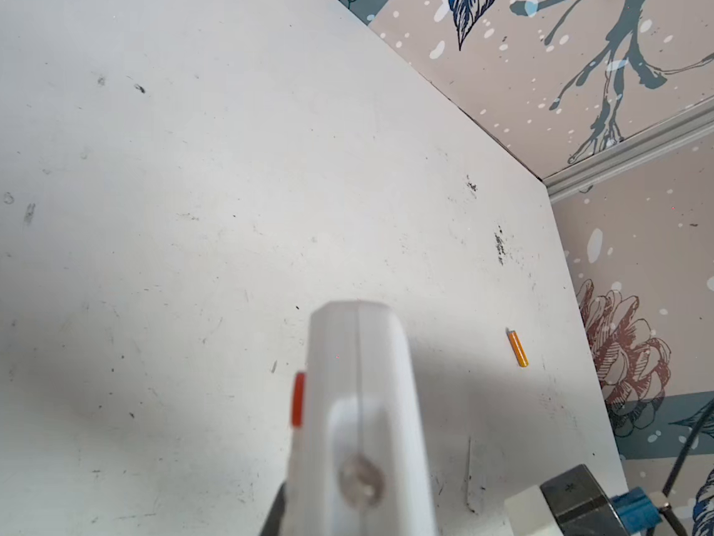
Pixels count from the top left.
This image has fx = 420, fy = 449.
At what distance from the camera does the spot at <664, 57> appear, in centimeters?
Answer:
67.8 cm
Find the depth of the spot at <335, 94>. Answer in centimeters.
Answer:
43.4 cm
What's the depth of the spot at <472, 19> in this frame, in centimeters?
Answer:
59.3 cm
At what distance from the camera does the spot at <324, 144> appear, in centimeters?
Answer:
39.5 cm
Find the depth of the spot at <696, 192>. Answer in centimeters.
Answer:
75.6 cm
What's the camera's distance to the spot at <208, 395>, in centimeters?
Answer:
24.2 cm
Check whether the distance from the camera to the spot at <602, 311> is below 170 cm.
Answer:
yep
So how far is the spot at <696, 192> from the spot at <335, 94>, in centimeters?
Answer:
69.5 cm
